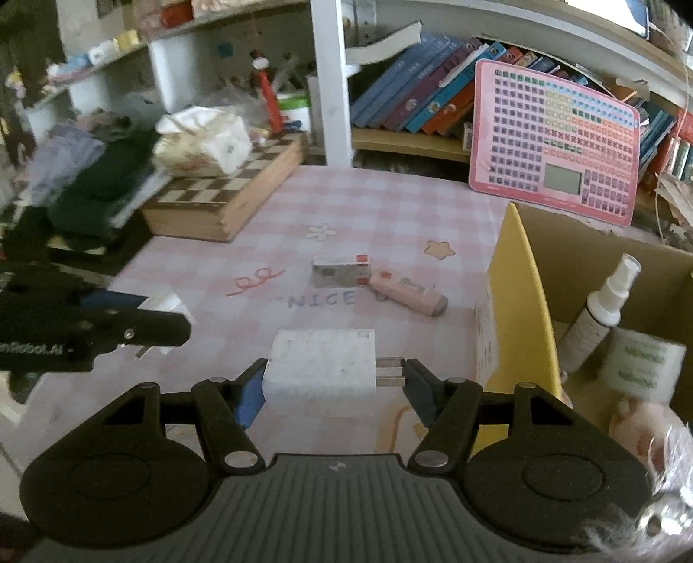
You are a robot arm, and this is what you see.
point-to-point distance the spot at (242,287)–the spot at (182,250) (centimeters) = 13
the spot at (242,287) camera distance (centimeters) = 33
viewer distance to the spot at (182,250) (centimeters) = 39
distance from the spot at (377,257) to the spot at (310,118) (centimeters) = 36
